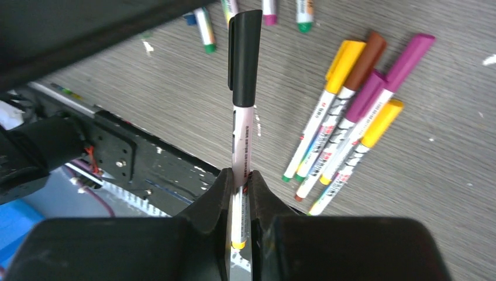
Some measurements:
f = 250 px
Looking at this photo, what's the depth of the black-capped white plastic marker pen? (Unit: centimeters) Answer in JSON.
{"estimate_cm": 10}
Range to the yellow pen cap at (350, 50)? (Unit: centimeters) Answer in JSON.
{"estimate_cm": 18}
